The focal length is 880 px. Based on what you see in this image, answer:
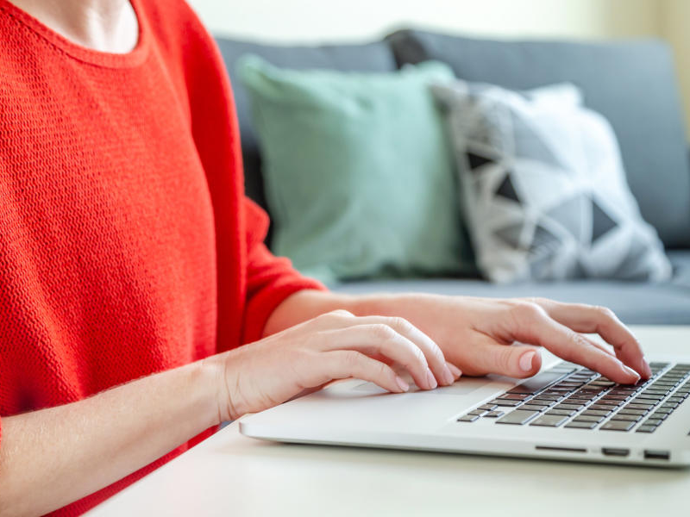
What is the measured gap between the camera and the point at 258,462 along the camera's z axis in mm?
504

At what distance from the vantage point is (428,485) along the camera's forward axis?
450mm

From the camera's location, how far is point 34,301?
72 cm

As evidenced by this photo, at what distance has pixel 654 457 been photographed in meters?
0.45

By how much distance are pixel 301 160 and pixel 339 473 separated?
1.34m

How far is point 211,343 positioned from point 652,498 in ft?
2.05

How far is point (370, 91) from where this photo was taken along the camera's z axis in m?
1.85

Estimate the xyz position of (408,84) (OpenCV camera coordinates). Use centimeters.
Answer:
(14, -38, 192)

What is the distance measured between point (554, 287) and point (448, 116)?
1.50 feet

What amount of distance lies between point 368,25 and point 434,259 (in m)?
1.01

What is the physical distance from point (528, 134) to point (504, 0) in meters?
1.21

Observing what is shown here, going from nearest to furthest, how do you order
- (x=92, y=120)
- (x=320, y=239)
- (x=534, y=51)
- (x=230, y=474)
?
(x=230, y=474) < (x=92, y=120) < (x=320, y=239) < (x=534, y=51)

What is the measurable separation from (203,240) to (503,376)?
39 centimetres

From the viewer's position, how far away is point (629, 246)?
1.85 metres

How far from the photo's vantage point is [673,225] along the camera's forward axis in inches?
92.4

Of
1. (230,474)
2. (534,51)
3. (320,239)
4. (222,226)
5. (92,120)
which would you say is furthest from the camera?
(534,51)

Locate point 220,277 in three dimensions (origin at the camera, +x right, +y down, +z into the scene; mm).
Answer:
(-144, 21, 1022)

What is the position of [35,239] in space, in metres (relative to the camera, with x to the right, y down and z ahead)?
(-0.26, -0.02, 0.74)

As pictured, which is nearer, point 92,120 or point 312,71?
point 92,120

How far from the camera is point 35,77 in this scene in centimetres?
78

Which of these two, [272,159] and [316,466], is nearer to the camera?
[316,466]

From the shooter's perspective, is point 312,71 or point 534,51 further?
point 534,51

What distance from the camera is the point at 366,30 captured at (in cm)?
256
